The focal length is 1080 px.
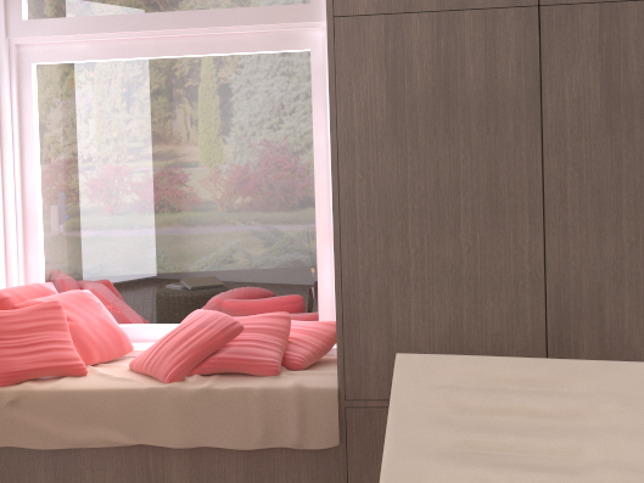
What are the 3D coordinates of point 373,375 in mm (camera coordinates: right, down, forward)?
(173, 459, 3749)

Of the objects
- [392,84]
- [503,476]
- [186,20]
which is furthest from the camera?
[186,20]

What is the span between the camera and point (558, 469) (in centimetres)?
283

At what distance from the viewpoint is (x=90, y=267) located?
4.53 m

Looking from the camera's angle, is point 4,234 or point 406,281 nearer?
point 406,281

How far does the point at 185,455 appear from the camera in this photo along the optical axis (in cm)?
382

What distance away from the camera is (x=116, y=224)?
14.8 ft

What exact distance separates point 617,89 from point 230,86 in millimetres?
1576

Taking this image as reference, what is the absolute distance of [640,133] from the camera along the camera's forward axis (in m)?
3.63

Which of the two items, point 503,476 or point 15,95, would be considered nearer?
point 503,476

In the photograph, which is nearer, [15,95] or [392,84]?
[392,84]

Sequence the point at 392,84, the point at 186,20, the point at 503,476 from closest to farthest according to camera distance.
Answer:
the point at 503,476 → the point at 392,84 → the point at 186,20

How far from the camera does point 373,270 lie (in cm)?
372

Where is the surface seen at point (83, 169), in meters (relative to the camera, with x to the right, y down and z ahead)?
(-1.01, -0.30, 4.50)

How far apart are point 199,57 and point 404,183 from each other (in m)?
1.22

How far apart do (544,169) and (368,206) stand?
1.96ft

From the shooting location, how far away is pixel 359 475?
3.78 meters

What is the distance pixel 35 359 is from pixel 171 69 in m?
1.33

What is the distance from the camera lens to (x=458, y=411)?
297 centimetres

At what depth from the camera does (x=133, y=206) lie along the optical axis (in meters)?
4.50

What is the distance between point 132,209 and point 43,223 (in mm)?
394

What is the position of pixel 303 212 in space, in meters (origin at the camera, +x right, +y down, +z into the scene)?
(-0.08, -0.12, 4.45)

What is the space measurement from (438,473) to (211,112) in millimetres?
2081
